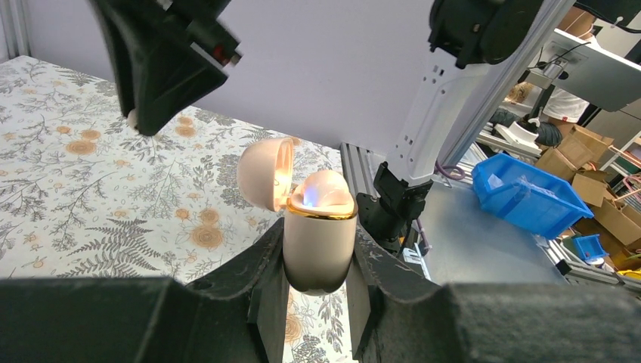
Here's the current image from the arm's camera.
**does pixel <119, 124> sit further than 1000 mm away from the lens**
no

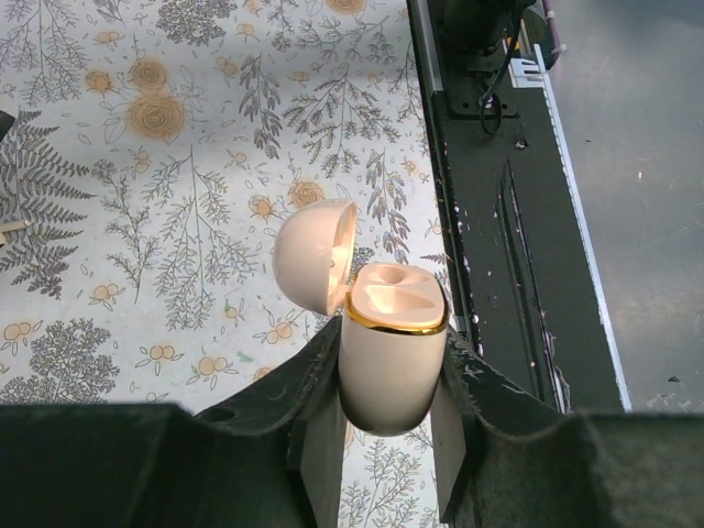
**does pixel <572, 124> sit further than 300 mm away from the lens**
yes

